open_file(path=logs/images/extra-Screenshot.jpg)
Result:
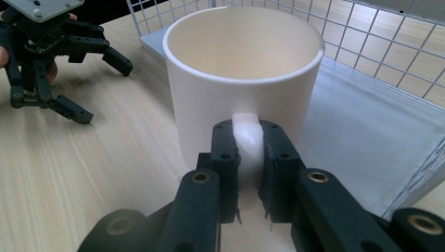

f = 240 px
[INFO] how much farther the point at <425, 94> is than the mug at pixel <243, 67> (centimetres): 5.2
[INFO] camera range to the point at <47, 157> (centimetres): 24.9
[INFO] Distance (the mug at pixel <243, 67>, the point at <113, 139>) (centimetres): 16.1
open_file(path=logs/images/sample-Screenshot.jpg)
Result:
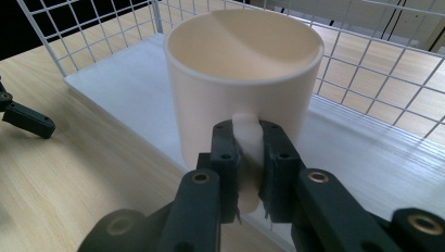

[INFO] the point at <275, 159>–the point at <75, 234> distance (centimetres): 17.2
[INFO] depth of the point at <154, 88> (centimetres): 27.2
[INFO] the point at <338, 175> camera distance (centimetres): 18.5
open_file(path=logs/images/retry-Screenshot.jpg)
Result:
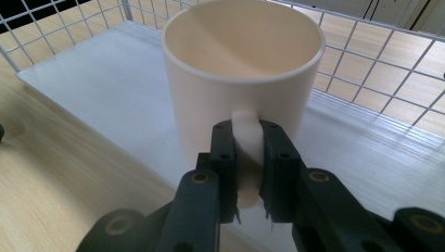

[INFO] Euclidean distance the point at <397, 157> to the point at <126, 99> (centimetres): 23.6
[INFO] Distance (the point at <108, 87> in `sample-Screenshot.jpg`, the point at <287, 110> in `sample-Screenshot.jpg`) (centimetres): 23.1
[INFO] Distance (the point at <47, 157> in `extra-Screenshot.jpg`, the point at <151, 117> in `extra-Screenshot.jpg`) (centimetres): 11.4
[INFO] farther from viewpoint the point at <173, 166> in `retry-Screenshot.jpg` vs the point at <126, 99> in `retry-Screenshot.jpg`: point at <126, 99> in `retry-Screenshot.jpg`
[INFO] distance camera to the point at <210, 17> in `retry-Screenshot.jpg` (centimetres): 16.7
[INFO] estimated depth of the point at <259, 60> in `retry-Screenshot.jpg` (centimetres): 19.0
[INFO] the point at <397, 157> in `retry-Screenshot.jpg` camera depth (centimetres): 17.8
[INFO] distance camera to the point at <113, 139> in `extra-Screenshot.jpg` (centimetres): 25.8
